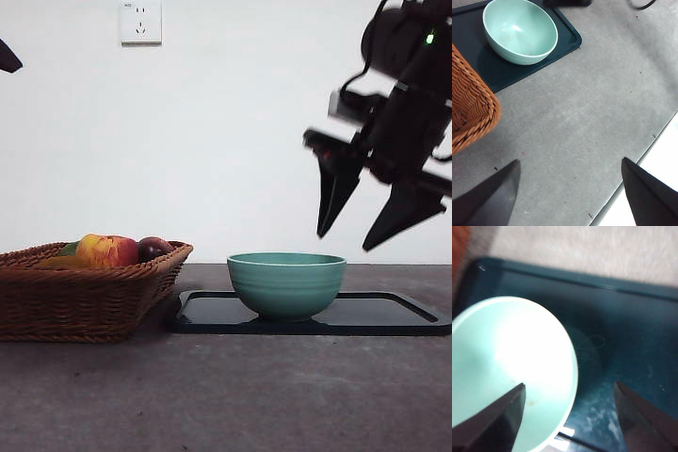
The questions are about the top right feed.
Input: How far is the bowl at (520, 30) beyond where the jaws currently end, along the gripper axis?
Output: Approx. 0.327 m.
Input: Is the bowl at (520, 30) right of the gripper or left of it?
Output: Left, judging by the image.
